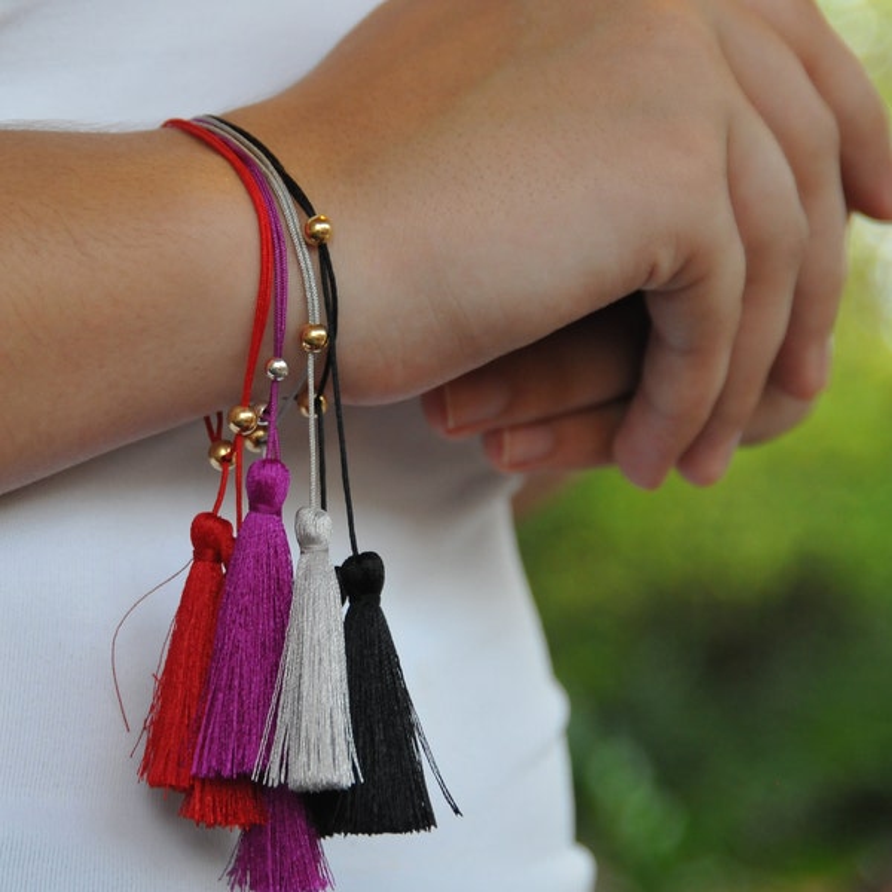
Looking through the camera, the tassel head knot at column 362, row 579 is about 35.0cm away.
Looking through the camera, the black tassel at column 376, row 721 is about 34.4cm away.
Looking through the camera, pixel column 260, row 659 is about 34.2cm away.
